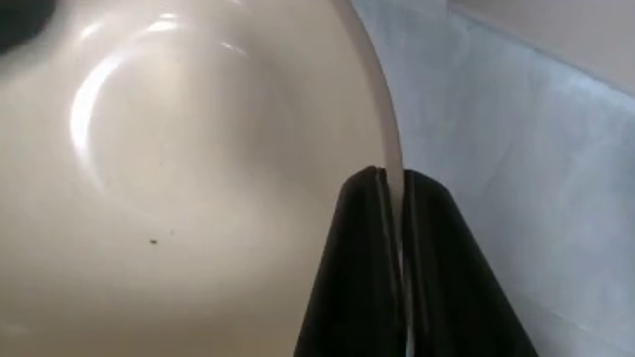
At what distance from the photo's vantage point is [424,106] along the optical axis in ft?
2.300

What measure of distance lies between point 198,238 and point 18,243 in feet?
0.176

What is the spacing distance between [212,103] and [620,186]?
2.006 feet

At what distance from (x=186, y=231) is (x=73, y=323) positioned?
0.141 ft

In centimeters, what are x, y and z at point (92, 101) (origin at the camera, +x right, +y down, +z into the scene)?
(-7.1, -2.4, 18.7)

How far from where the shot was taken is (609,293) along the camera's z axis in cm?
65.2

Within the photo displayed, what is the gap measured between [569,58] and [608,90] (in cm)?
14.4

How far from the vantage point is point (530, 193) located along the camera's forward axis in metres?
0.673

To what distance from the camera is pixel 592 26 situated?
0.539 meters

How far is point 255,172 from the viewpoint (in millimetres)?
179

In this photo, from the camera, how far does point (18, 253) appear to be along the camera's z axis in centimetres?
17.7

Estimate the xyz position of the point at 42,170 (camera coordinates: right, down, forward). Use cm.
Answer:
(-8.6, -0.2, 18.5)

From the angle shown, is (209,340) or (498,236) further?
(498,236)

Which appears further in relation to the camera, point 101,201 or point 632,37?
point 632,37

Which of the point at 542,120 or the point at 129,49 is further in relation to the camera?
the point at 542,120

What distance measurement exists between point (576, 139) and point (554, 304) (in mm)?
201

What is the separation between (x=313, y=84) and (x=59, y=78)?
0.083 m

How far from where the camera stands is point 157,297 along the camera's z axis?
0.601 ft

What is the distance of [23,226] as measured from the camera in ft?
0.590

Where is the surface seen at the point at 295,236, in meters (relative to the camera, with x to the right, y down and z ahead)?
(-0.006, 0.018, 0.172)

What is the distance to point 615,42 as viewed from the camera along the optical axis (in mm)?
535
